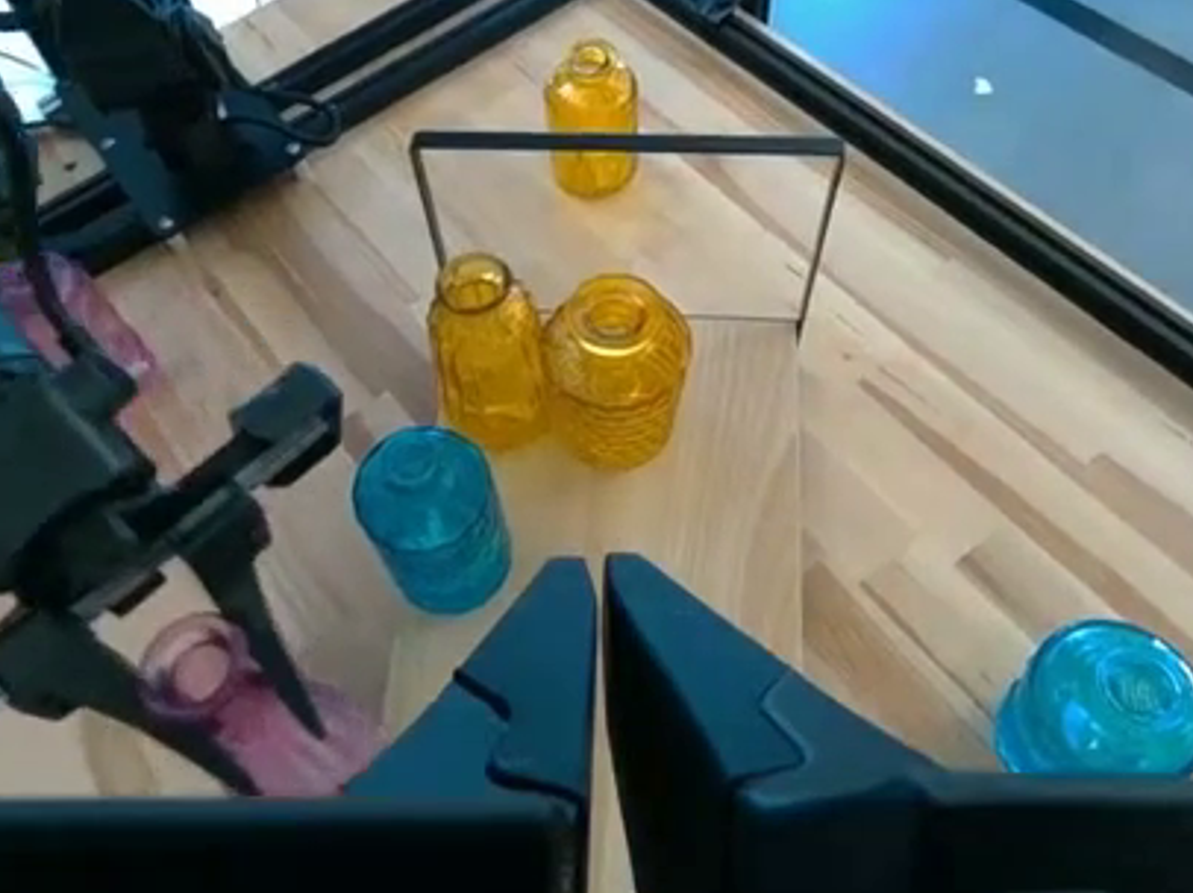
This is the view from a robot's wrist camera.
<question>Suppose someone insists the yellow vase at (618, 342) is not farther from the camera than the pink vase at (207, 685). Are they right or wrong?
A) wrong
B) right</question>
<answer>A) wrong</answer>
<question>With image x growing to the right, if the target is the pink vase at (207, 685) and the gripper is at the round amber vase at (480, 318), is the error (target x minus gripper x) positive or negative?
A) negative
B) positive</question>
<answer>A) negative</answer>
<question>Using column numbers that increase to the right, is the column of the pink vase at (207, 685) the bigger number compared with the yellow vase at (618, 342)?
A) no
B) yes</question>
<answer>A) no</answer>
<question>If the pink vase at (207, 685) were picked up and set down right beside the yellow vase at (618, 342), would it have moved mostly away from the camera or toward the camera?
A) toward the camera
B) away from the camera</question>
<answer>B) away from the camera</answer>
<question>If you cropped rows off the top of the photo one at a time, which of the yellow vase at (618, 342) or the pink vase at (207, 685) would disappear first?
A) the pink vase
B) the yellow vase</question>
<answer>B) the yellow vase</answer>
